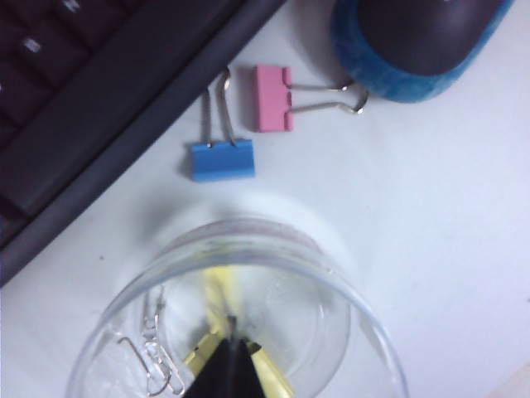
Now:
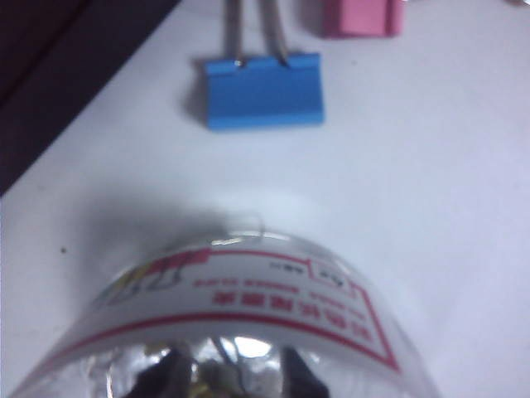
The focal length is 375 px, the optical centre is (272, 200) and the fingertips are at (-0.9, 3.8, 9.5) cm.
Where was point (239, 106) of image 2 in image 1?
[210, 167]
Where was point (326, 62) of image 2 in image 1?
[256, 144]
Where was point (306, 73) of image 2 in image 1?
[245, 149]
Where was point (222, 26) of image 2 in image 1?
[200, 127]
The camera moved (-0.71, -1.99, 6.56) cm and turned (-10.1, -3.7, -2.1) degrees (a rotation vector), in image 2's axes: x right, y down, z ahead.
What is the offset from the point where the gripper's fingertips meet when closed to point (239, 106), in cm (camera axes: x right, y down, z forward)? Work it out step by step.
Same point in image 1: (210, 167)
Lens distortion: small
Without the rotation = (210, 167) rotated by (10.1, 3.7, 2.1) degrees = (236, 97)
Shift in y = 97 - 106 = -9 px, too small to triangulate
Estimated depth ~ 8.0 cm
Right of the camera = (x - centre x) * depth / focal length = (239 - 272) * 8.0 / 375 = -0.7 cm
Down from the camera = (y - centre y) * depth / focal length = (106 - 200) * 8.0 / 375 = -2.0 cm
Offset = (right, down, depth) - fingertips = (-0.7, -2.0, 8.0) - (-0.9, 3.8, 9.5) = (0.2, -5.8, -1.5) cm
Between the fingers? no
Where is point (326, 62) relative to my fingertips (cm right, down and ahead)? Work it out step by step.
Same point in image 1: (256, 144)
Lens distortion: small
Without the rotation = (256, 144) rotated by (10.1, 3.7, 2.1) degrees = (284, 74)
Shift in x = 284 - 326 = -42 px
Pixels from centre = 284 - 272 = 12 px
Depth = (focal length * move right - pixels from centre * move ahead) / shift = (375 * (-0.71) - 12 * 6.56) / (-42) = (-266.25 - 78.72) / (-42) = -344.97 / (-42) = 8.2 cm
Right of the camera = (x - centre x) * depth / focal length = (326 - 272) * 8.2 / 375 = 1.2 cm
Down from the camera = (y - centre y) * depth / focal length = (62 - 200) * 8.2 / 375 = -3.0 cm
Offset = (right, down, depth) - fingertips = (1.2, -3.0, 8.2) - (-0.9, 3.8, 9.5) = (2.1, -6.8, -1.3) cm
Between the fingers? no
